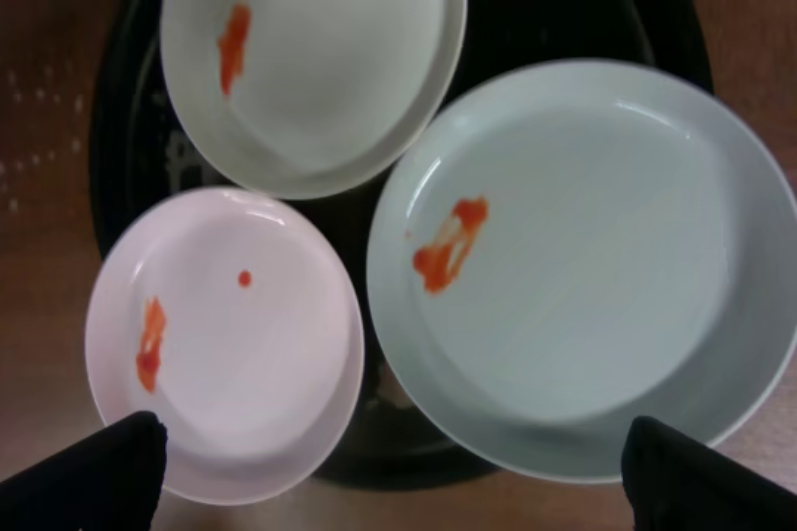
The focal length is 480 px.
Along the approach axis only, how far from the fingertips to the white plate at pixel [617, 314]?
Answer: 0.125 m from the fingertips.
Along the approach axis only, how far from the fingertips to the tray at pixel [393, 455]?
Answer: 0.140 m from the fingertips.
You're trying to reach the white plate at pixel [617, 314]. Move left or right?
Answer: Right for the white plate at pixel [617, 314].
What two moves in the plane normal to the approach direction would put the TCP in line with the tray?
Answer: It needs 0.000 m right and 0.150 m down.
